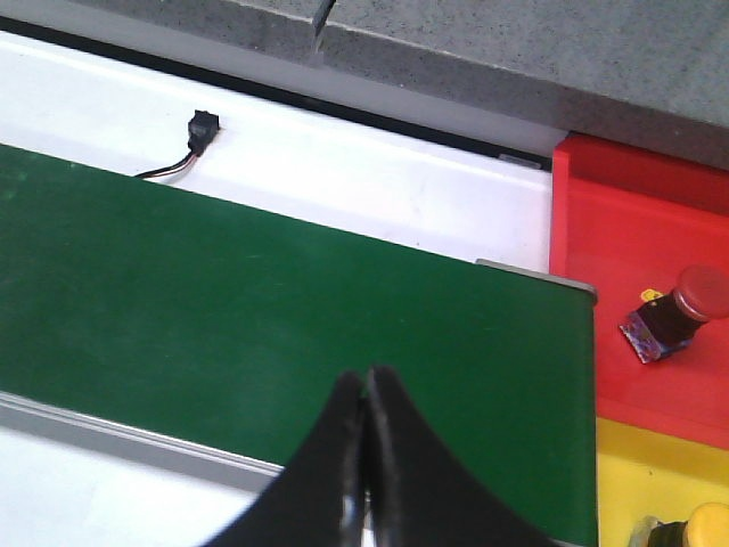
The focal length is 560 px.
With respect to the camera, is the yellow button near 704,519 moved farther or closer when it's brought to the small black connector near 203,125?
farther
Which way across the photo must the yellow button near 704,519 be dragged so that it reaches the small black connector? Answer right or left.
left
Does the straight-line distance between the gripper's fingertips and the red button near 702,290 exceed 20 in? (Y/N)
N
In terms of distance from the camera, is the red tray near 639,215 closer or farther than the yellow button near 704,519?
farther
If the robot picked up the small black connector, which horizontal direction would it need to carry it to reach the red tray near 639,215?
right
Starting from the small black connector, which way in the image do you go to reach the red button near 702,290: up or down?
down
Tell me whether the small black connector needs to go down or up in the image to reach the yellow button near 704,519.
down
